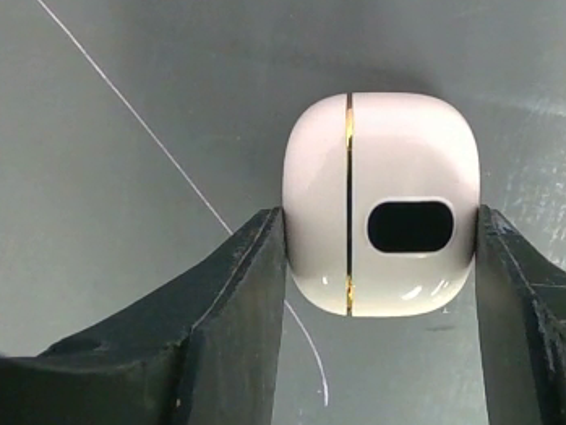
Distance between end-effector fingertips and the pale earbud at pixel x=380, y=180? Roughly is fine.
2 cm
